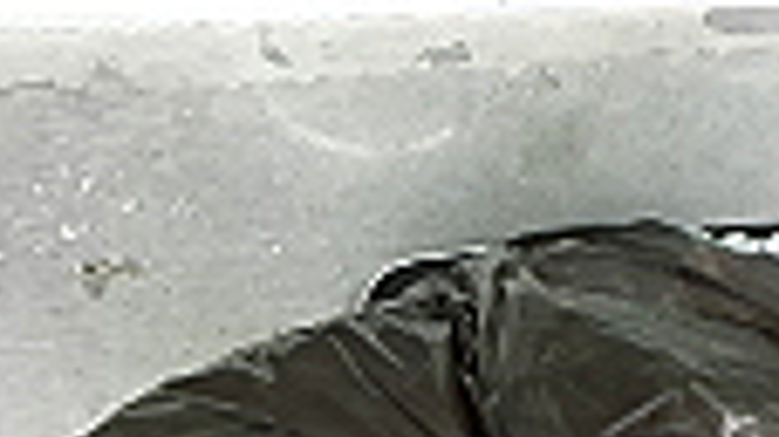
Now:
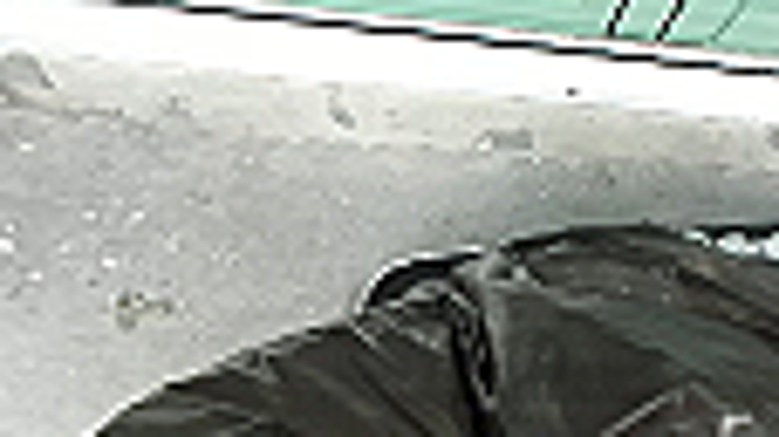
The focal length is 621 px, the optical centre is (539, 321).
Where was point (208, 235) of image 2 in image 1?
[162, 192]
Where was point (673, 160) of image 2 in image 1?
[614, 55]
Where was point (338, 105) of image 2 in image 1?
[268, 44]
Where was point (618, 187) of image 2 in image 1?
[564, 88]
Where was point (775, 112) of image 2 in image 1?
out of view
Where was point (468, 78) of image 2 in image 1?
[395, 0]
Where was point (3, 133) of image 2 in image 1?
out of view
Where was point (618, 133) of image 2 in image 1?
[554, 34]
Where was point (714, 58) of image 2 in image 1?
out of view
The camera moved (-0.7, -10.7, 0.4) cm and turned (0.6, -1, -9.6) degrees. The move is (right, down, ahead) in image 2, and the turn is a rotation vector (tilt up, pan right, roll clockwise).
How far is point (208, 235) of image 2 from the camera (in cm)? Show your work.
Same point in image 1: (162, 192)
Lens distortion: small
Corrected for the turn = (162, 192) rotated by (-0.6, 1, 9.6) degrees = (203, 141)
Parallax in y = 141 - 235 = -94 px
Pixels from centre = 141 - 321 = -180 px
Depth = (focal length · move down - pixels from centre · move ahead) / parallax = (621 · (-10.7) - (-180) · 0.4) / (-94) = (-6644.7 - (-72)) / (-94) = -6572.7 / (-94) = 69.9 cm
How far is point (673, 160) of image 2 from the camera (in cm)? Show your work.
Same point in image 1: (614, 55)
Lens distortion: small
Corrected for the turn = (614, 55) rotated by (-0.6, 1, 9.6) degrees = (667, 79)
Parallax in y = 79 - 160 = -81 px
Pixels from centre = 79 - 321 = -242 px
Depth = (focal length · move down - pixels from centre · move ahead) / parallax = (621 · (-10.7) - (-242) · 0.4) / (-81) = (-6644.7 - (-96.8)) / (-81) = -6547.9 / (-81) = 80.8 cm
